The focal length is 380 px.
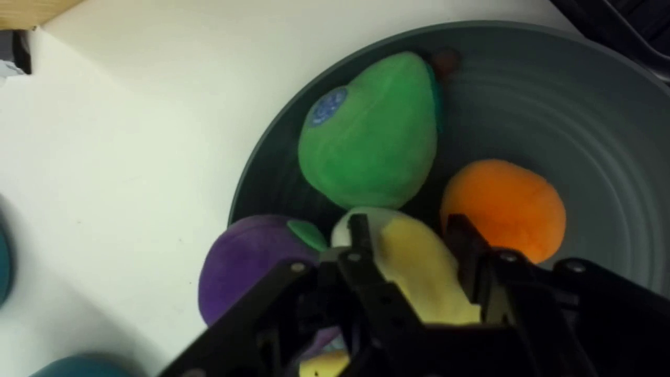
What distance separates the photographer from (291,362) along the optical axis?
0.112 m

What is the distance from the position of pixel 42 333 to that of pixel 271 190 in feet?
0.698

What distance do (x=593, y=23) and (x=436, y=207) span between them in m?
0.110

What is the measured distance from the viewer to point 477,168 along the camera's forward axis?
0.176 m

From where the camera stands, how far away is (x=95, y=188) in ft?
0.825

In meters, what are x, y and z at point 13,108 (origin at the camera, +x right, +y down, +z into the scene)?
(-0.212, -0.053, 0.252)

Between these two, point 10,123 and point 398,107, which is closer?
point 398,107

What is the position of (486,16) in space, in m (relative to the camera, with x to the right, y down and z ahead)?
(0.078, -0.090, 0.201)

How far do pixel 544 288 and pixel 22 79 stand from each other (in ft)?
1.021

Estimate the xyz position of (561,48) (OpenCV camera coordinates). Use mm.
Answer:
(98, -61, 168)

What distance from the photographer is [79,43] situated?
0.780ft

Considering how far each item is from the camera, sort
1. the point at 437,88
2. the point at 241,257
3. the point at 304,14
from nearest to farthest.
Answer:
1. the point at 241,257
2. the point at 437,88
3. the point at 304,14

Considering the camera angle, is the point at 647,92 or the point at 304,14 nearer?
the point at 647,92

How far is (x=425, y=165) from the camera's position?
0.174 metres

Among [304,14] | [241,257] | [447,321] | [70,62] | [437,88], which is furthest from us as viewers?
[70,62]

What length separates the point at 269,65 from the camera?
0.223m

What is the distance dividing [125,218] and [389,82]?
0.192 m

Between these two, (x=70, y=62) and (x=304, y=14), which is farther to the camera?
(x=70, y=62)

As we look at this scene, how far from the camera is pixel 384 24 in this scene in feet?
0.690

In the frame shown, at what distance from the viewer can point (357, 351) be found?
105mm

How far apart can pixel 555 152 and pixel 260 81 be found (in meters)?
0.165

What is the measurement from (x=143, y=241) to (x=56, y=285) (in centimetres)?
7.7

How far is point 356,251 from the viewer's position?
12.9 cm
